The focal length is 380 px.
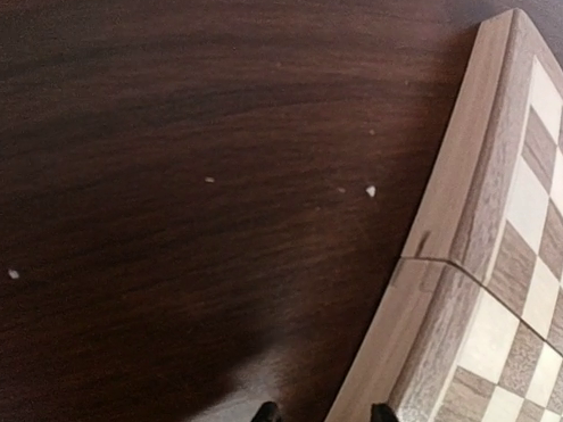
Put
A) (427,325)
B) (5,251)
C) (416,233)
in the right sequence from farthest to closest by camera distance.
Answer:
(416,233)
(427,325)
(5,251)

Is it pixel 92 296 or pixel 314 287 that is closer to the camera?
pixel 92 296

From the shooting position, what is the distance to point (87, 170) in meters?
0.089

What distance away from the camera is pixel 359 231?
0.124 meters

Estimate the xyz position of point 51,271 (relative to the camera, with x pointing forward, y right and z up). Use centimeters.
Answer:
(8.4, -5.8, -1.4)

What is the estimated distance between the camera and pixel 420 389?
3.92 inches

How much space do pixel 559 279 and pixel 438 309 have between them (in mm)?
91

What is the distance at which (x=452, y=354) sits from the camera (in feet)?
0.348

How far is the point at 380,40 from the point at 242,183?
80mm

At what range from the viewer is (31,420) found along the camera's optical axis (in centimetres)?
7.7

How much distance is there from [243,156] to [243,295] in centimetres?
3.9

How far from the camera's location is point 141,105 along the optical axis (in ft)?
0.315

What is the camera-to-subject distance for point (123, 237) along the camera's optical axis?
0.303 feet

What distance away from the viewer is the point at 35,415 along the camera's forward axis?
0.254ft

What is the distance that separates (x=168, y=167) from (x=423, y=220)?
87mm

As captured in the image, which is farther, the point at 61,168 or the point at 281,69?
the point at 281,69

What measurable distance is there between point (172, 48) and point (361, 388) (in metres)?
0.116

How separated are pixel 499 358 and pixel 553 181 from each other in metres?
0.087

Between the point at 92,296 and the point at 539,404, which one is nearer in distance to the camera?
the point at 92,296

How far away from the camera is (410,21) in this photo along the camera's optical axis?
143 millimetres

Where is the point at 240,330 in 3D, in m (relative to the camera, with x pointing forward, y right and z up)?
(0.104, -0.012, -0.033)

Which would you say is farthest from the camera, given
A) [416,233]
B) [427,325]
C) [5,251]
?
[416,233]

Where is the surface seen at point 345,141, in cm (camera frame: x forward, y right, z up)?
(12.4, 2.1, 2.3)
